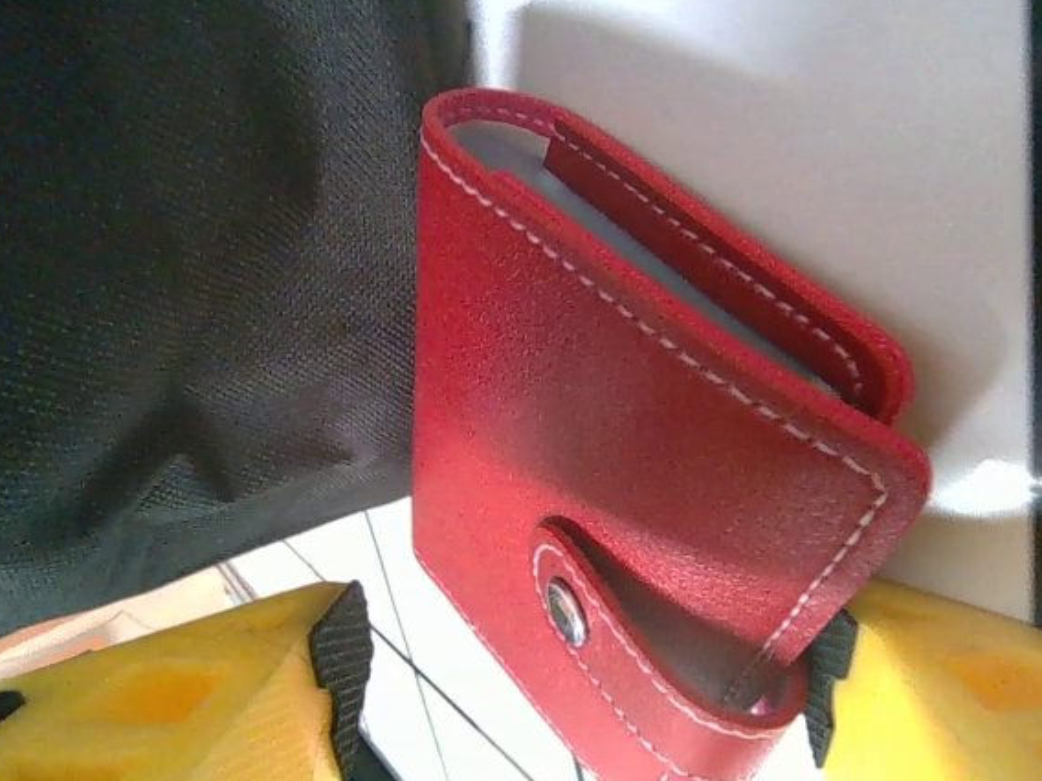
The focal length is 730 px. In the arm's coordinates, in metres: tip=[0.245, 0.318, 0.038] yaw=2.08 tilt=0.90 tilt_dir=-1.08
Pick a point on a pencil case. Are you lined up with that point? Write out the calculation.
Pencil case: at (619, 506)
Spot straight below the gripper: (588, 609)
Error right in the image ≈ 0.003 m
Error up in the image ≈ 0.017 m
Image right, in the arm's axes = (cos(yaw), sin(yaw)) = (cos(2.08), sin(2.08)) = (-0.487, 0.873)
Image up, in the arm's axes = (-sin(yaw), cos(yaw)) = (-0.873, -0.487)
Move = error right · image right + error up · image up = 0.003 · (-0.487, 0.873) + 0.017 · (-0.873, -0.487) = (-0.016, -0.006) m
New position = tip + move = (0.245, 0.318) + (-0.016, -0.006) = (0.229, 0.312) m
Length of the move = √((-0.016)² + (-0.006)²) = 0.017 m
Lined up (within 0.02 m)? 0.017 < 0.02, so yes
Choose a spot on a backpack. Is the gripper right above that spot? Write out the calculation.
Backpack: at (160, 233)
Spot straight below the gripper: (588, 609)
Error right in the image ≈ -0.061 m
Error up in the image ≈ 0.042 m
Image right, in the arm's axes = (cos(yaw), sin(yaw)) = (cos(2.08), sin(2.08)) = (-0.487, 0.873)
Image up, in the arm's axes = (-sin(yaw), cos(yaw)) = (-0.873, -0.487)
Move = error right · image right + error up · image up = -0.061 · (-0.487, 0.873) + 0.042 · (-0.873, -0.487) = (-0.007, -0.074) m
New position = tip + move = (0.245, 0.318) + (-0.007, -0.074) = (0.238, 0.244) m
Length of the move = √((-0.007)² + (-0.074)²) = 0.074 m
Lined up (within 0.02 m)? 0.074 ≥ 0.02, so no
